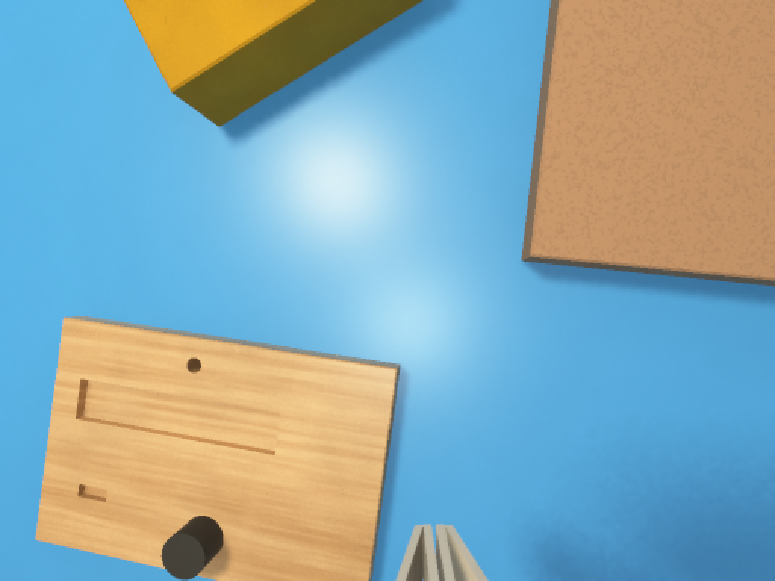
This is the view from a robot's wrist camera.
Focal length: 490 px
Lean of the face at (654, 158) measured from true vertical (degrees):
90
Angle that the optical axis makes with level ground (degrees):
82
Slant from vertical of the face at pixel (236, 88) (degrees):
0
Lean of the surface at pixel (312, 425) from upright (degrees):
90
